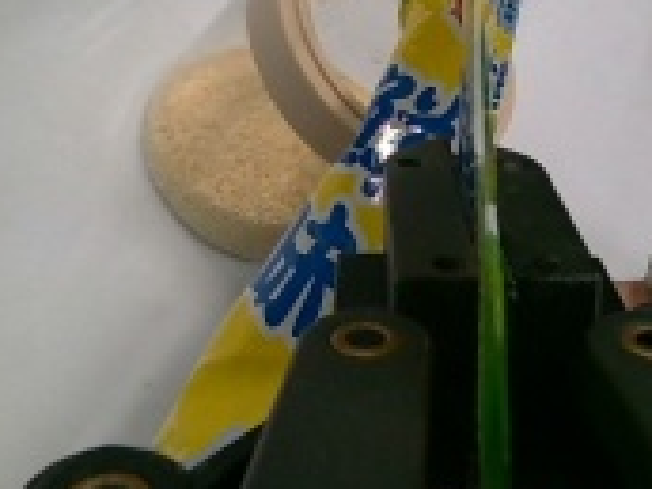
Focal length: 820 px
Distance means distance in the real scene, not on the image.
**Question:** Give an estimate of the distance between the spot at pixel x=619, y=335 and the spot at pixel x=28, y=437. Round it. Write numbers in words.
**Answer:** nineteen centimetres

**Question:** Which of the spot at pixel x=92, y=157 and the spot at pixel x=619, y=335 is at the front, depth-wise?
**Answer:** the spot at pixel x=619, y=335

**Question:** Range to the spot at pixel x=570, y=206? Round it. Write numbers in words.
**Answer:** thirty-eight centimetres

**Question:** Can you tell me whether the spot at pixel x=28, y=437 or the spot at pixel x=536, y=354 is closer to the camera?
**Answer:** the spot at pixel x=536, y=354

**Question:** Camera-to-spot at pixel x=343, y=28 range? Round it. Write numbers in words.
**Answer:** thirty-three centimetres

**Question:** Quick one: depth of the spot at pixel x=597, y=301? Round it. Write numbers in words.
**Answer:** eight centimetres

